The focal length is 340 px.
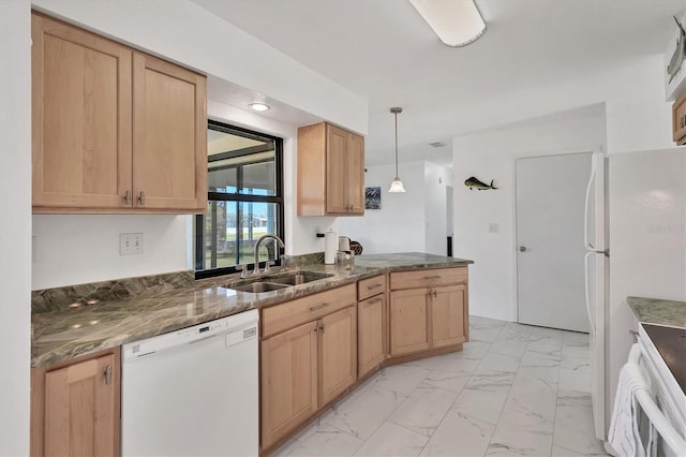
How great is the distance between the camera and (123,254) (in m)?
1.82

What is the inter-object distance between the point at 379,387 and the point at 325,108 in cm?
225

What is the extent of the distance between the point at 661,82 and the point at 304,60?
294 cm

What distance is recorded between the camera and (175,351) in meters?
1.38

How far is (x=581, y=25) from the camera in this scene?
2.05m

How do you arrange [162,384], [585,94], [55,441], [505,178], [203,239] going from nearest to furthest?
1. [55,441]
2. [162,384]
3. [203,239]
4. [585,94]
5. [505,178]

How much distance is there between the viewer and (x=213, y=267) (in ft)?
7.90

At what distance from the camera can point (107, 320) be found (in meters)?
1.39

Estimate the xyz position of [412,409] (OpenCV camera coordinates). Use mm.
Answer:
(472, 1234, 2326)

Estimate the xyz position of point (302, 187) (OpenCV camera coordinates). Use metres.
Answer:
(-0.35, -0.36, 2.99)

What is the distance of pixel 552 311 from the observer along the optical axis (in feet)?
13.1

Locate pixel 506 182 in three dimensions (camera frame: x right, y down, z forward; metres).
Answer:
(2.06, -0.57, 4.29)

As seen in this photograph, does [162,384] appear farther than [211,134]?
No

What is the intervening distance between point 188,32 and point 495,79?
7.58 ft

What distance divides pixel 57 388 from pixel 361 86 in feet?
9.02

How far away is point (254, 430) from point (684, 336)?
6.07ft

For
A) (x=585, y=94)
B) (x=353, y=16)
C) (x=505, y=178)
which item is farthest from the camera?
(x=505, y=178)

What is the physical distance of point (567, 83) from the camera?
287cm

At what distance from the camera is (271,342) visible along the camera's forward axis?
1.81 meters

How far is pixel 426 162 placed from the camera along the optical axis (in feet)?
21.3

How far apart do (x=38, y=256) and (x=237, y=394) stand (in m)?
1.10

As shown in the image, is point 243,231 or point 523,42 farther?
point 243,231

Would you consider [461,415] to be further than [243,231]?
No
